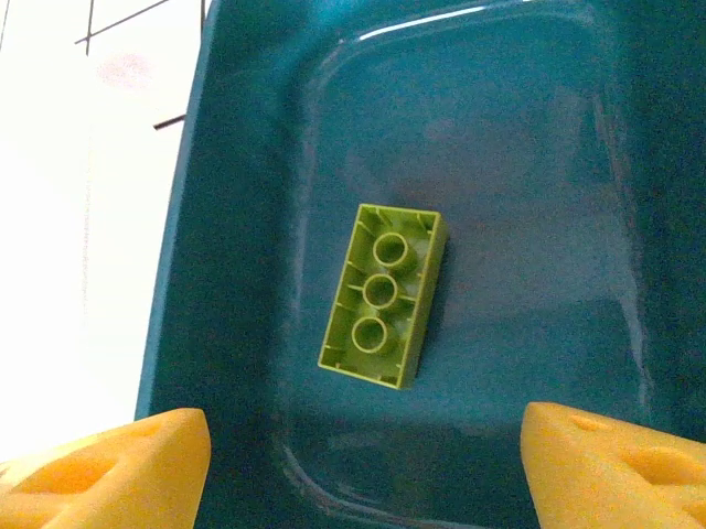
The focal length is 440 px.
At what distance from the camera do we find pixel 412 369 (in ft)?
0.515

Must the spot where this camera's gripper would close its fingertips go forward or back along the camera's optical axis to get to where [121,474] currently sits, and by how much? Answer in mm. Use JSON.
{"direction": "back", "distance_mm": 29}

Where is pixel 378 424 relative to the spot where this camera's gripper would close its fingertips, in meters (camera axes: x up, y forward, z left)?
(-0.025, 0.072, -0.008)

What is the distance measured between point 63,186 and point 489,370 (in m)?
0.269

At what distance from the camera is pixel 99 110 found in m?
0.238

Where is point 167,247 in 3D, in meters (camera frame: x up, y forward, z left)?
(0.007, 0.143, 0.061)

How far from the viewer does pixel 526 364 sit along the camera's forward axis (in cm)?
15.2

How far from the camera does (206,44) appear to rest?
0.163 m

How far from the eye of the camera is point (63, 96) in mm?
231

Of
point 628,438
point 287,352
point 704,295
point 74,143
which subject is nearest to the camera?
point 628,438

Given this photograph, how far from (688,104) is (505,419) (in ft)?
0.367

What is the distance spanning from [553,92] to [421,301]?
0.336 feet

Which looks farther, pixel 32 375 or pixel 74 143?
pixel 74 143

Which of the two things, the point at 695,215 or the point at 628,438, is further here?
the point at 695,215

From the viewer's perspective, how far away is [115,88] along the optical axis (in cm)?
28.4

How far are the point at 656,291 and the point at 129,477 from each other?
154mm

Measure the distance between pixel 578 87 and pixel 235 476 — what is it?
0.643ft

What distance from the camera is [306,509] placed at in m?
0.161

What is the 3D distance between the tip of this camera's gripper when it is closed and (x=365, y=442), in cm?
7.9

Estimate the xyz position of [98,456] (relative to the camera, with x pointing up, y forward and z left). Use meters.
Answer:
(-0.031, 0.070, 0.041)

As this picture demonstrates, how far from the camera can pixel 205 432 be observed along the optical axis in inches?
3.63

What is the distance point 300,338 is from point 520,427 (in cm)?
9.1

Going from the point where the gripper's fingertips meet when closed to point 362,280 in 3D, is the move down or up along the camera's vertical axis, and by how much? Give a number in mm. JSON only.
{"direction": "up", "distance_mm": 30}

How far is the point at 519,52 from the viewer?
0.605 ft

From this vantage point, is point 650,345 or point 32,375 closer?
point 650,345

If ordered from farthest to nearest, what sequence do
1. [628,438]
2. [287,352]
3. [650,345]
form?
[287,352], [650,345], [628,438]

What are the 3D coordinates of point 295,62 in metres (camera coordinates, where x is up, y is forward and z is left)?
(0.098, 0.205, 0.027)
